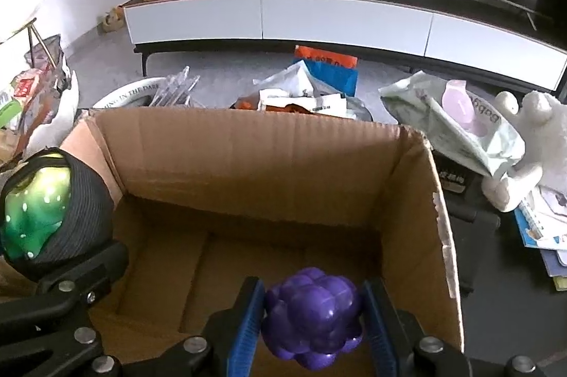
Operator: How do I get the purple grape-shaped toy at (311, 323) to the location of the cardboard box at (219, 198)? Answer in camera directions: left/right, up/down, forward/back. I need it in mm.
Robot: Left 62 millimetres / up 41 millimetres / forward 110 millimetres
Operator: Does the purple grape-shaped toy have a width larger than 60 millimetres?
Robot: Nope
